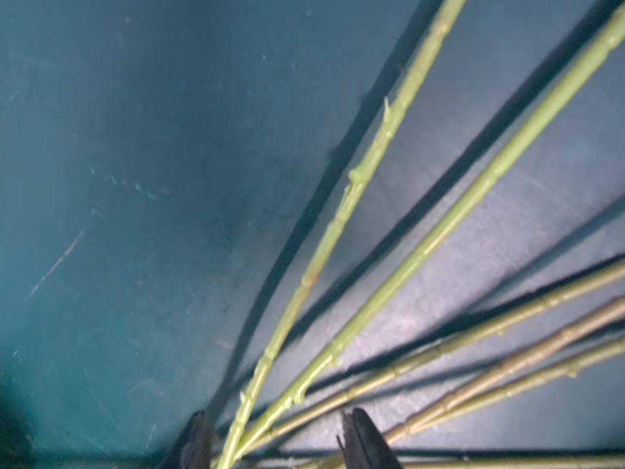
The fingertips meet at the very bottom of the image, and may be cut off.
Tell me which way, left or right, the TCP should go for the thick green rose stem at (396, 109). Right.
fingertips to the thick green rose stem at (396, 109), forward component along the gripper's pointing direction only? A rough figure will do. Around 5 cm.
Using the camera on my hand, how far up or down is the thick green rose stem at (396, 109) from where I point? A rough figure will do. Up by 7 cm.
